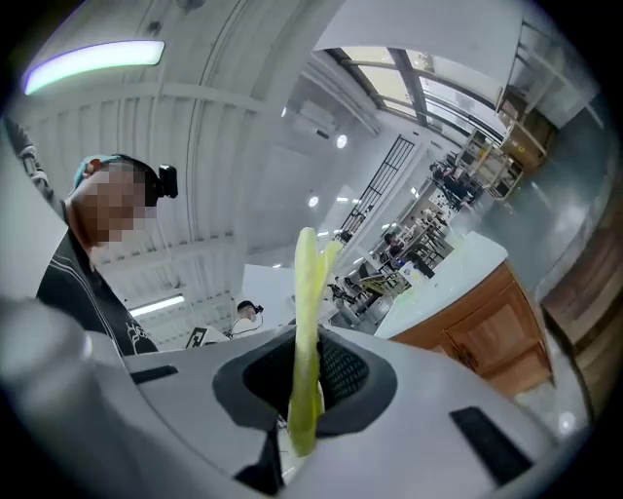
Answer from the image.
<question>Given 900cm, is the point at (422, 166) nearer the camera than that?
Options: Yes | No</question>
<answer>Yes</answer>
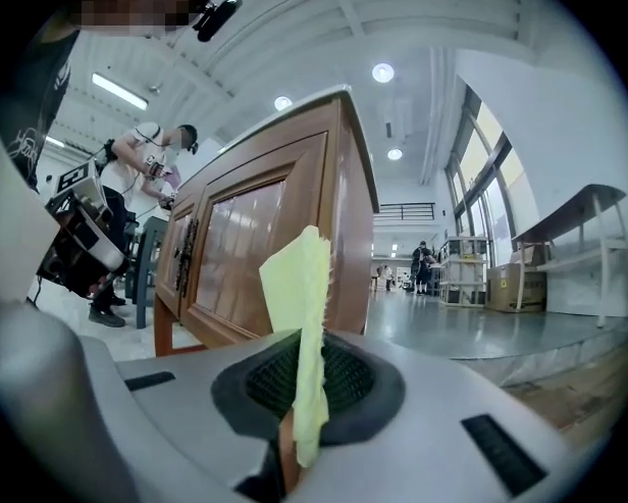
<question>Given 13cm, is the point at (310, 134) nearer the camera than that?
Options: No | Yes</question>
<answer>No</answer>
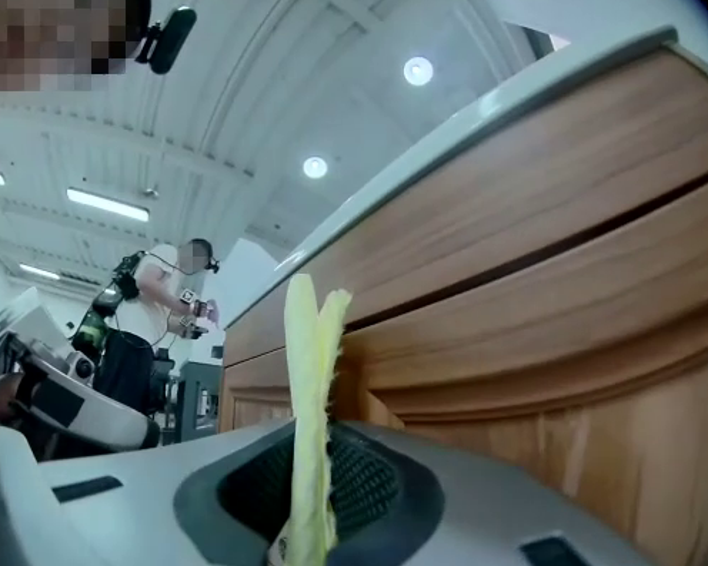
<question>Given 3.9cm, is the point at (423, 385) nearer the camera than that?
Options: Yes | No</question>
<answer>No</answer>
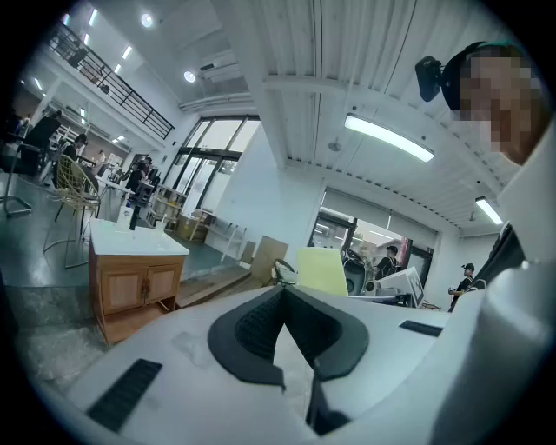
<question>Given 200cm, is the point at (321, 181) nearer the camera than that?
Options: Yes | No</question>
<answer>No</answer>
